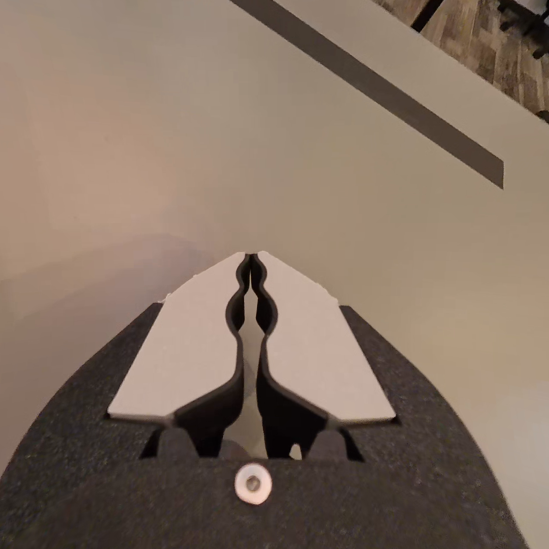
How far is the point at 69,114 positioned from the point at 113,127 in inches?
1.00

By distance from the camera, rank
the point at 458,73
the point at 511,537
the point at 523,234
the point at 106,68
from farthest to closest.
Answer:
the point at 458,73
the point at 523,234
the point at 106,68
the point at 511,537

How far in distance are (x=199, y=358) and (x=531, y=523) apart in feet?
0.763

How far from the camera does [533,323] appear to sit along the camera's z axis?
0.832 ft

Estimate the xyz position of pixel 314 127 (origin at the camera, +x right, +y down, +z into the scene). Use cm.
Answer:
(3.0, -12.1, 25.1)

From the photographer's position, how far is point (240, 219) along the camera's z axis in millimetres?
188

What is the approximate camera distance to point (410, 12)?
2360mm

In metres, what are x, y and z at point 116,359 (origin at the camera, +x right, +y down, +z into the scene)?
(-0.041, 0.022, 0.072)

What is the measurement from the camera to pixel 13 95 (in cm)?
16.1

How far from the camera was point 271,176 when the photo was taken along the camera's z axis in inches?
8.36

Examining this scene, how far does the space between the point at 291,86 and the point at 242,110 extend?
0.063 metres

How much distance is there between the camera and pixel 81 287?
137 mm

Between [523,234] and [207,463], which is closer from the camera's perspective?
[207,463]

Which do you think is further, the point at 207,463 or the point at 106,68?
the point at 106,68

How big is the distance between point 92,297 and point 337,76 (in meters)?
0.293

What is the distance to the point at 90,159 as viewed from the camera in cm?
16.5

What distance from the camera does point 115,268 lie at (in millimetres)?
147

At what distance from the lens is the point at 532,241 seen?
301mm

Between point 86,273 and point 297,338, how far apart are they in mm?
117

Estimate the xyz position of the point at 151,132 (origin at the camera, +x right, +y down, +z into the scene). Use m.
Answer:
(-0.082, -0.092, 0.188)

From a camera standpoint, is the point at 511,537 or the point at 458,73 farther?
the point at 458,73

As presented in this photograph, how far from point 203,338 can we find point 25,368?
97 millimetres

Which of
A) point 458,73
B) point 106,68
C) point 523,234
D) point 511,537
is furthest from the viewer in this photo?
point 458,73
